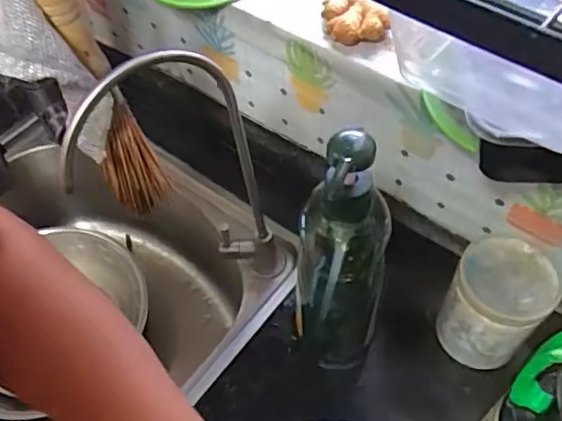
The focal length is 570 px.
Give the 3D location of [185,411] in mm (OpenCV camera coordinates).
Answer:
(-60, 127, 359)

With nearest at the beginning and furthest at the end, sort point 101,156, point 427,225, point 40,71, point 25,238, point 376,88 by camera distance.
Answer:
point 25,238, point 40,71, point 101,156, point 376,88, point 427,225

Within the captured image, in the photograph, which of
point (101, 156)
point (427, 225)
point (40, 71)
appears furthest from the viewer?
point (427, 225)

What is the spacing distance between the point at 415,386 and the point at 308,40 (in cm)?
35.0

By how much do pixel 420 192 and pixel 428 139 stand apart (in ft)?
0.256

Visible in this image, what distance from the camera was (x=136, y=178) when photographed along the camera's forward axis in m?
0.526

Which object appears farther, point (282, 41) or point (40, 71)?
point (282, 41)

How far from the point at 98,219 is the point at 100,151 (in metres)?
0.433

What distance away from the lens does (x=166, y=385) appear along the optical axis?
0.359 m

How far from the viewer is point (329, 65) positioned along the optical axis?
0.543 metres

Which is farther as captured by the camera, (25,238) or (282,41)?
(282,41)

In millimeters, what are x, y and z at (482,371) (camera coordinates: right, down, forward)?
(197, 158, 560)

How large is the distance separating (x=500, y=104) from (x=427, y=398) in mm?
314

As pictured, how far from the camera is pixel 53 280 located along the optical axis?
13.49 inches

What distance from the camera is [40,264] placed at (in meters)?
0.340

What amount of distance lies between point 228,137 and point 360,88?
0.249 meters

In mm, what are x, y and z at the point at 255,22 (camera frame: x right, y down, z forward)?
(-26, -187, 564)

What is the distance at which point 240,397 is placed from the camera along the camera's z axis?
0.566 m

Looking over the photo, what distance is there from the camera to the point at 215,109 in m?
0.720

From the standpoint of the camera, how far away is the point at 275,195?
2.472ft

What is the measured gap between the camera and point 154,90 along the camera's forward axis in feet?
2.507

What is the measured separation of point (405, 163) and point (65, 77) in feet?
1.086

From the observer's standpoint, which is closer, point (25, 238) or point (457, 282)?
point (25, 238)
